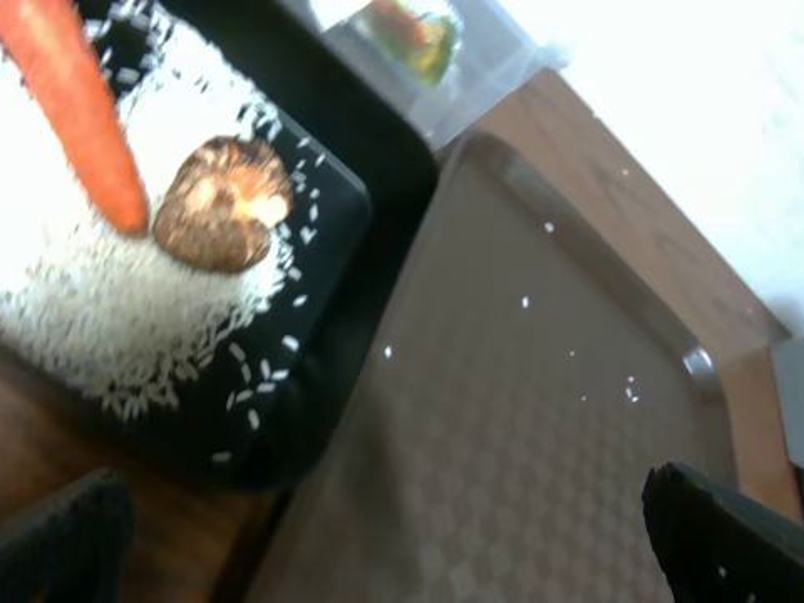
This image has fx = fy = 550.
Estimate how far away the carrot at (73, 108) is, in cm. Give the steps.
Real span ≈ 2.2 cm
Endpoints: (50, 122), (108, 88)
Apparent span = √((108 - 50)² + (122 - 88)²) = 67 px
Depth = focal length · real span / apparent span = 550 · 2.2 / 67 = 18.1 cm
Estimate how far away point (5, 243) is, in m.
0.165
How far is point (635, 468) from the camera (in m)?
0.328
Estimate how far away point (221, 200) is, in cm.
19.3
